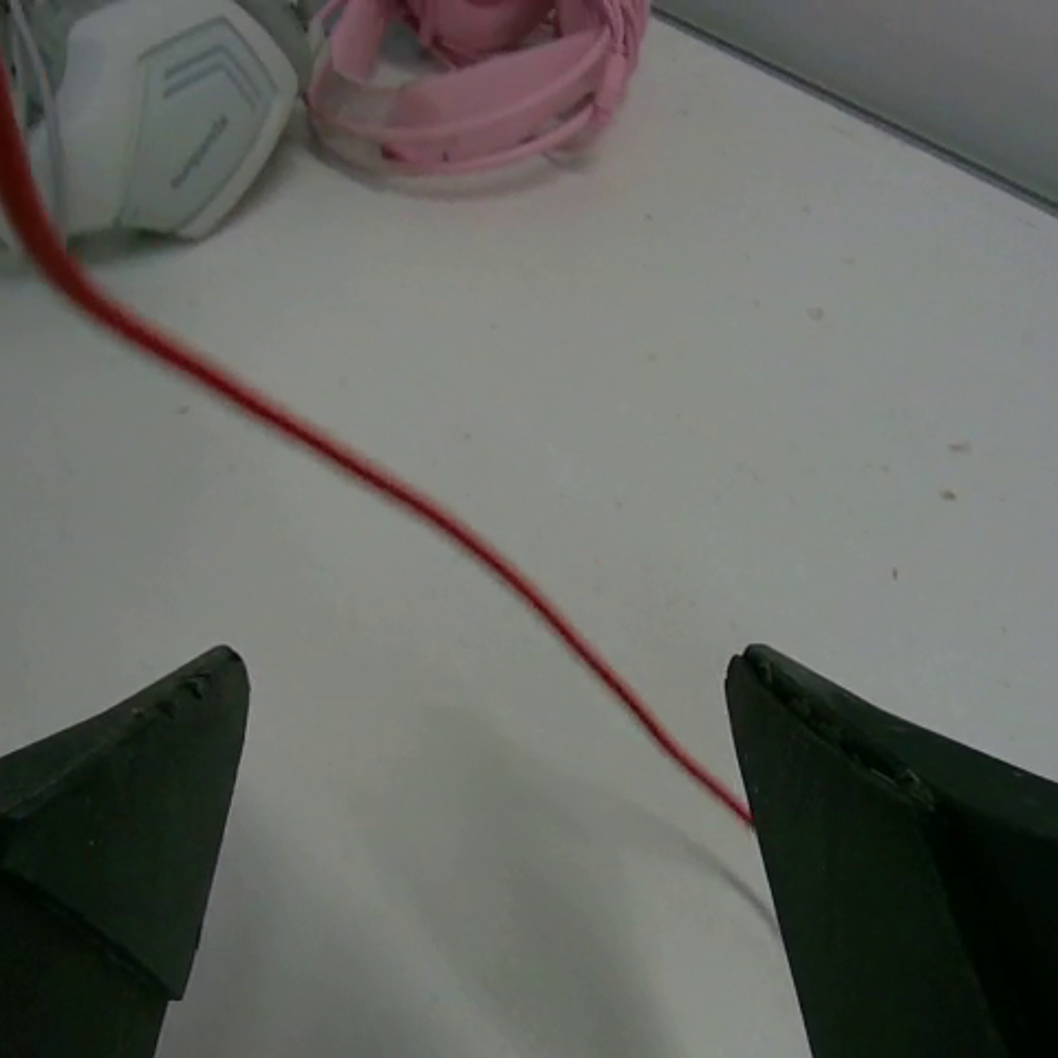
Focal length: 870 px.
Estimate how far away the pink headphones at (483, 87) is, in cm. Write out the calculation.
Actual size ≈ 15.0 cm
Opposite edges: (311, 87), (622, 87)
Size in pixels = 622 - 311 = 311 px
Distance = focal length · actual size / size in pixels = 870 · 15.0 / 311 = 42.0 cm
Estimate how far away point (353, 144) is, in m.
0.42
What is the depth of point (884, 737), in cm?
10.1
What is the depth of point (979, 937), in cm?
7.4
